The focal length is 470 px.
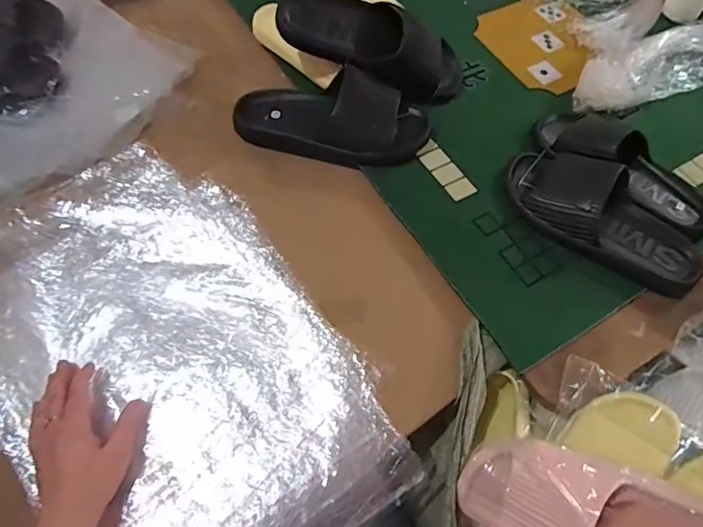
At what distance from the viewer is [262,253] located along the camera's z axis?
1.919ft

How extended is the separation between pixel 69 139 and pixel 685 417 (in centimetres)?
85.1

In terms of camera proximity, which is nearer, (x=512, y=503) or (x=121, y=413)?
(x=512, y=503)

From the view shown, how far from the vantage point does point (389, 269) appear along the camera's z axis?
67.9 cm

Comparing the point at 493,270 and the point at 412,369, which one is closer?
the point at 412,369

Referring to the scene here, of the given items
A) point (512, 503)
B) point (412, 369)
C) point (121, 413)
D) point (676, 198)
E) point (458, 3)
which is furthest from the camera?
point (458, 3)

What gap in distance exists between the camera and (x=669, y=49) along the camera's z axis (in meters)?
0.81

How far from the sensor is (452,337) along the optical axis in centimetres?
54.2

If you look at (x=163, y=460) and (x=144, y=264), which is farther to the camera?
(x=144, y=264)

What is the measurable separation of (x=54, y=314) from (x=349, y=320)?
35.6 cm

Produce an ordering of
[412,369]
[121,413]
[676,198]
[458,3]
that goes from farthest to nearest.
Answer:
[458,3]
[676,198]
[412,369]
[121,413]

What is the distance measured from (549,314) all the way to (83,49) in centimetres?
76.5

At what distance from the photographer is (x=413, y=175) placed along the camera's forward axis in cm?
68.5

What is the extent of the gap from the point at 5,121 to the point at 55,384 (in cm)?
40.4

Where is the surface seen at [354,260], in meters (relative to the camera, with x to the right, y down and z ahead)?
(0.006, -0.001, 0.677)

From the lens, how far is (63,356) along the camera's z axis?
52.3 centimetres

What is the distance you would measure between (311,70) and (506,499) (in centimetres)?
63.3

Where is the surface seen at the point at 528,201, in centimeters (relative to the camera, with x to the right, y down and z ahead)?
(24.3, -8.3, 64.1)

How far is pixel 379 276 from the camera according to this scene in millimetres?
680

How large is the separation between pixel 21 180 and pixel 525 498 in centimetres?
71.4

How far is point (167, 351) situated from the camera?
0.53 meters

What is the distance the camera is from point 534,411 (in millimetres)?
540

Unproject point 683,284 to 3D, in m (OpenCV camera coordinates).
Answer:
(0.424, 0.028, 0.576)
